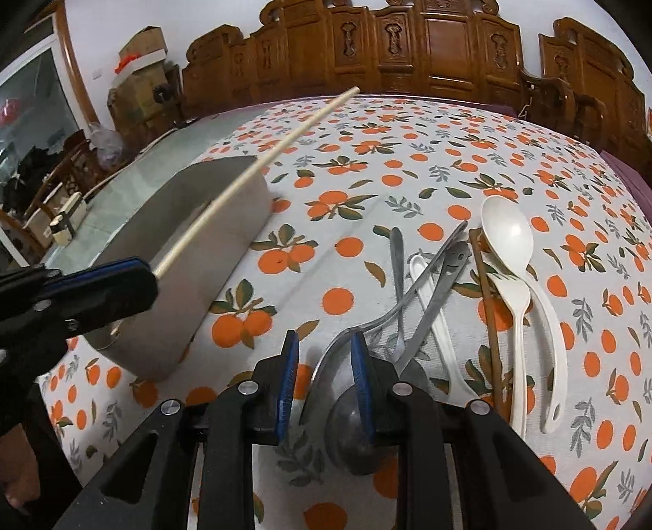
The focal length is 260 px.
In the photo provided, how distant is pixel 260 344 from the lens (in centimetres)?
15.4

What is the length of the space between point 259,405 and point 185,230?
0.802ft

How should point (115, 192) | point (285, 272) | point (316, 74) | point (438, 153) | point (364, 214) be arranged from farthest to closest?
point (316, 74), point (115, 192), point (438, 153), point (364, 214), point (285, 272)

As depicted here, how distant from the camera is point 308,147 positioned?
1.129 feet

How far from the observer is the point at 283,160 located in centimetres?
32.6

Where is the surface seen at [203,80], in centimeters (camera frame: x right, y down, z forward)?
(-85.2, -130.2, 130.9)

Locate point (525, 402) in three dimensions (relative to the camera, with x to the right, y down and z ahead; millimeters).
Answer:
(106, 71, 90)

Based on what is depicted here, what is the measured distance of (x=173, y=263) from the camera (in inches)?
3.75

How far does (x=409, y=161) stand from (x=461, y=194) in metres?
0.083

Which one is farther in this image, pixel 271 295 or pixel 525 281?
pixel 271 295

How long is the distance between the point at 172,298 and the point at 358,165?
0.237 metres

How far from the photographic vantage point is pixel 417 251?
0.183 meters

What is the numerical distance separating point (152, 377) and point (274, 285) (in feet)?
0.377

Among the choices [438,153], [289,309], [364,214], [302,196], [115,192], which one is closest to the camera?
[289,309]

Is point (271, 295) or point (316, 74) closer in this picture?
point (271, 295)

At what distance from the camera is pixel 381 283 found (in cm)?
17.0

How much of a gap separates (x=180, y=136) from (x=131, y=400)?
0.839 metres

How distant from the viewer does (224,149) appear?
16.81 inches

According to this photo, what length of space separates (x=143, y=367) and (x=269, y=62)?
1.572 meters

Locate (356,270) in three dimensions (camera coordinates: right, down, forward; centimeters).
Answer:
(2.1, 0.4, 18.0)

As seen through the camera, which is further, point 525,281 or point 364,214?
point 364,214

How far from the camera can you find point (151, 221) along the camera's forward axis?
227 millimetres

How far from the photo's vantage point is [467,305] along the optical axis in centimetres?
14.6
